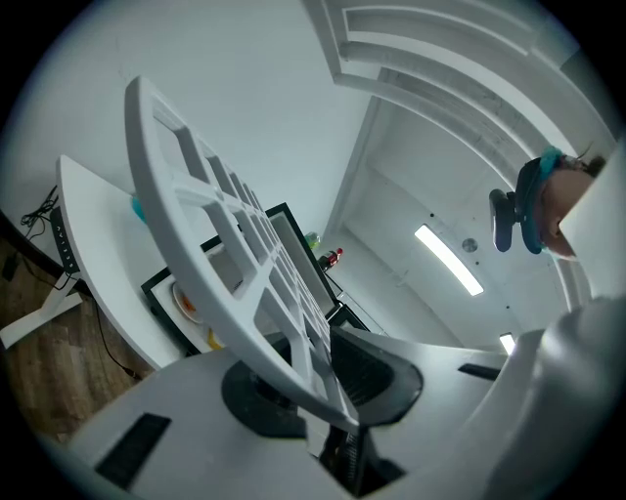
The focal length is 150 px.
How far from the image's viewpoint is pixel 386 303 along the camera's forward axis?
2208 millimetres

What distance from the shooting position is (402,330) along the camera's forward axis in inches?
82.05

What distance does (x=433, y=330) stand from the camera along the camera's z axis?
6.554ft

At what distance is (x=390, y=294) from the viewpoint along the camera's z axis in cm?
223.3

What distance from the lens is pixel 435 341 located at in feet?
6.374

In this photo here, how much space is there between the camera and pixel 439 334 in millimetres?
1960
